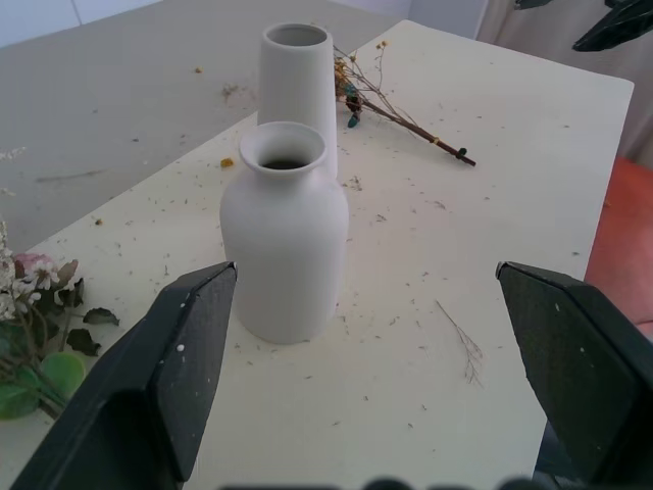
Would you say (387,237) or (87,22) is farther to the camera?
(87,22)

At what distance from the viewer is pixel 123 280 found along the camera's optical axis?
0.313m

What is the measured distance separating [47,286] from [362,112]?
1.290 ft

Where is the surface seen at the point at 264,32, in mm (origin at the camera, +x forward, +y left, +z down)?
(305, 49, -166)

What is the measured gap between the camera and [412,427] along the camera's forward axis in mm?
252

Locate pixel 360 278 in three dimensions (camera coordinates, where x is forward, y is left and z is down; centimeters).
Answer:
(33.1, -2.6, 2.5)

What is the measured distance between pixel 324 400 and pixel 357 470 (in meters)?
0.045

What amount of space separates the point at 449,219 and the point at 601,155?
259 mm

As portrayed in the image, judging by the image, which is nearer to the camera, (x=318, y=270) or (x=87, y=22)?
(x=318, y=270)

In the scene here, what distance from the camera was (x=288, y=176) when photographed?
199 millimetres

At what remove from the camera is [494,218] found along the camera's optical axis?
39.2 centimetres

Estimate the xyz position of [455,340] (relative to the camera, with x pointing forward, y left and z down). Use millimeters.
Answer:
(296, -93, 68)

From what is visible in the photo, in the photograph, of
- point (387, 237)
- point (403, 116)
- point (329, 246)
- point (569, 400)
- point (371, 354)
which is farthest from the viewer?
point (403, 116)

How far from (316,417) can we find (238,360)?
0.066 metres

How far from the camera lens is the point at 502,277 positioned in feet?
0.335

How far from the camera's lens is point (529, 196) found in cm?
42.0

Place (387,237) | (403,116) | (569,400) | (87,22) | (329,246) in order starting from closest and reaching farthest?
(569,400) → (329,246) → (387,237) → (403,116) → (87,22)

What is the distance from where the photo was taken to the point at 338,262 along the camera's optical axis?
253 millimetres

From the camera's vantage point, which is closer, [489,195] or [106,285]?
[106,285]

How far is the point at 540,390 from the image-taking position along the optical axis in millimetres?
86

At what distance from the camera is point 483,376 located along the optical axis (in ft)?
0.909

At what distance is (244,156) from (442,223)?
0.234m

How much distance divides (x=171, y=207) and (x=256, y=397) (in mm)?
203
